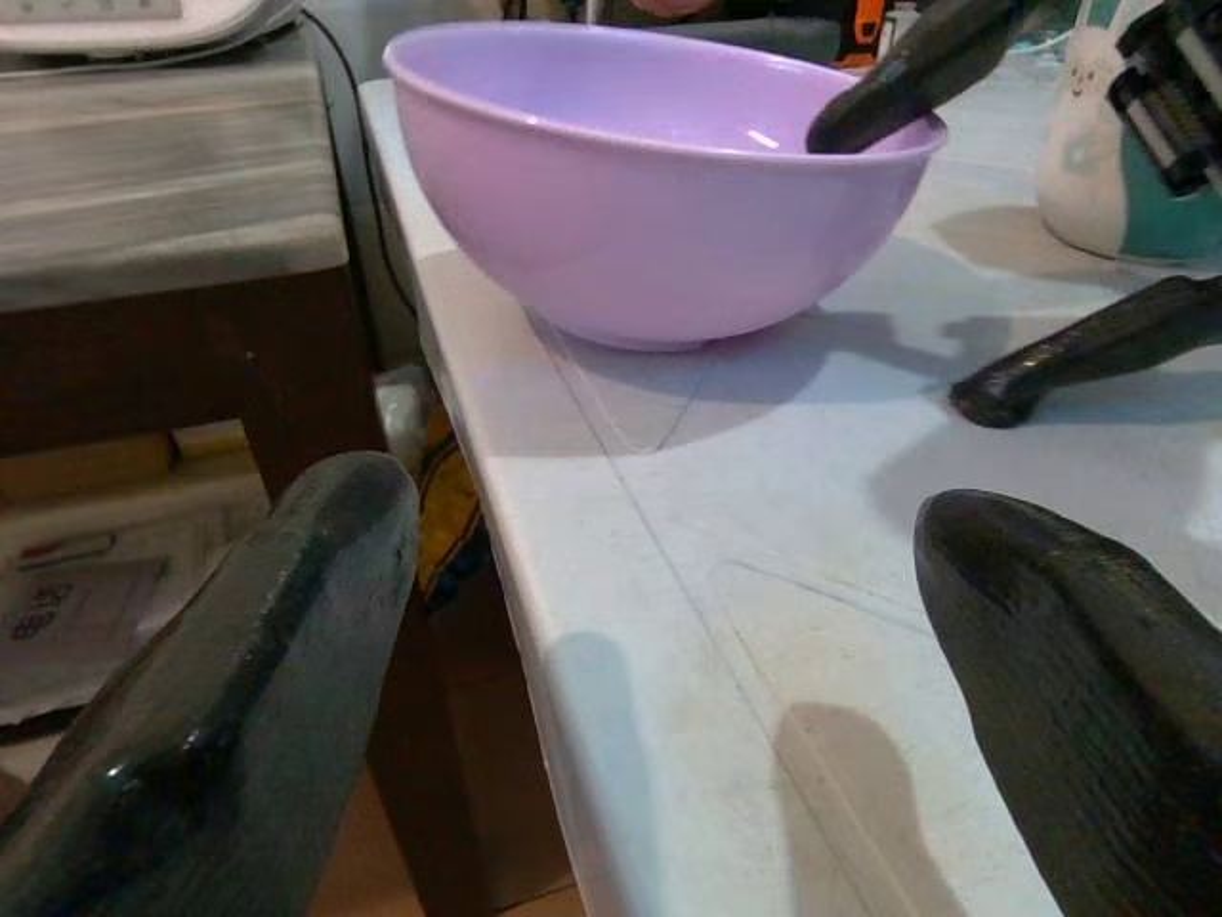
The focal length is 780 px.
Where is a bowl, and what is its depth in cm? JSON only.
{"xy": [650, 172], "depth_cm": 15.3}
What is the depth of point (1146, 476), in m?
0.171
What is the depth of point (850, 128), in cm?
19.9
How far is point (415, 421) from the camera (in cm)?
87.4
